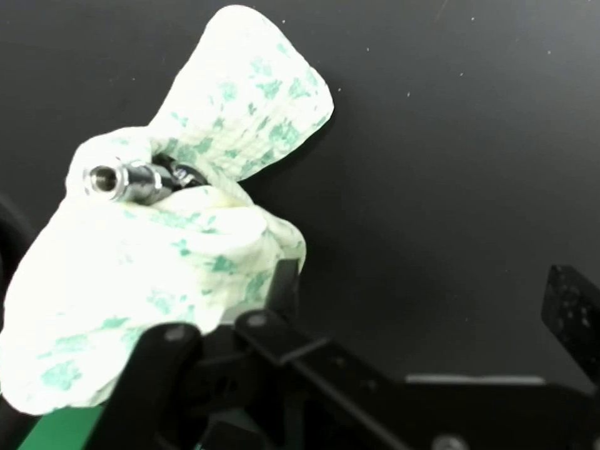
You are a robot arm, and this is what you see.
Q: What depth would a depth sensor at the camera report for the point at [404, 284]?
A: about 13.1 in
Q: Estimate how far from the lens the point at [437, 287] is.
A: about 12.9 in
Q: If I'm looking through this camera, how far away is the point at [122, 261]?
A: about 6.2 in
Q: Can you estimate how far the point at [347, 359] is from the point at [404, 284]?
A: about 9.8 in
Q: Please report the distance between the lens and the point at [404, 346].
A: about 13.7 in
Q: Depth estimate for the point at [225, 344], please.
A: about 4.6 in
